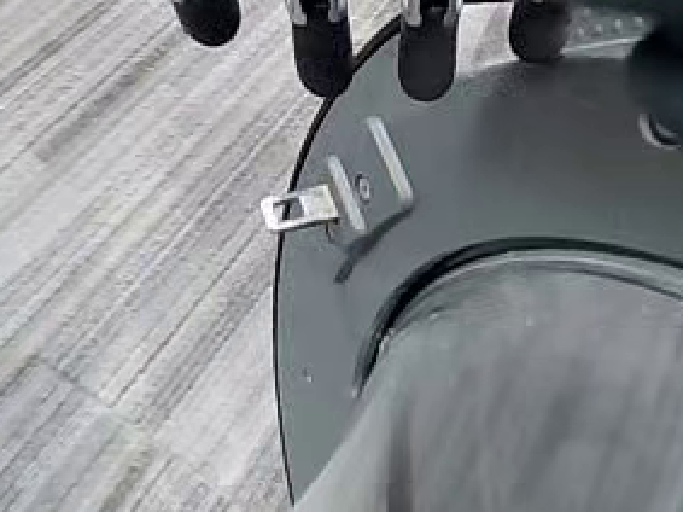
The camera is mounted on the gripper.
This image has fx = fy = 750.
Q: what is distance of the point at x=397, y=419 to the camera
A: 21.8 cm
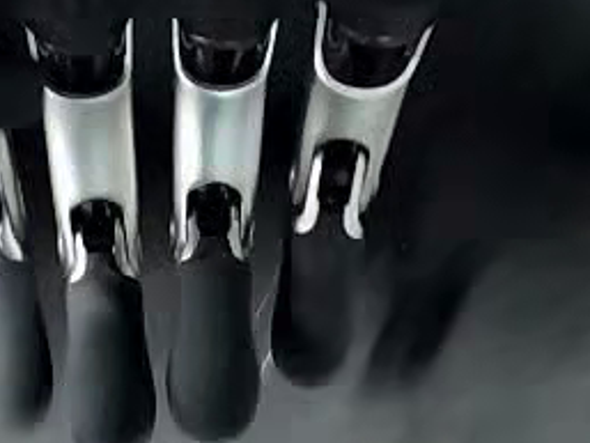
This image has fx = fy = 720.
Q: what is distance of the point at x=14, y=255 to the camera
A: 13.1 cm
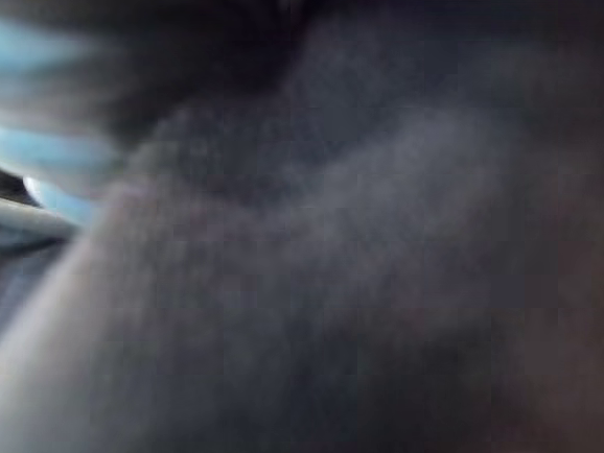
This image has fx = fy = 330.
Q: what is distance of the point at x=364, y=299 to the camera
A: 5.7 cm
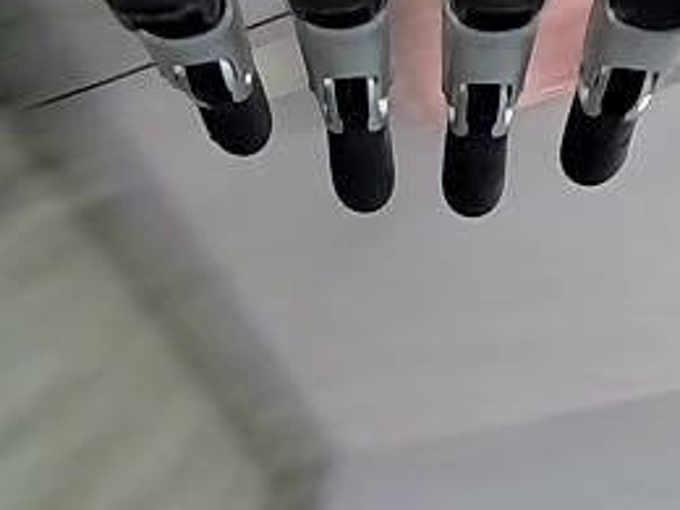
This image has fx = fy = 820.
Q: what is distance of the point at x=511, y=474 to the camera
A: 129.5 cm
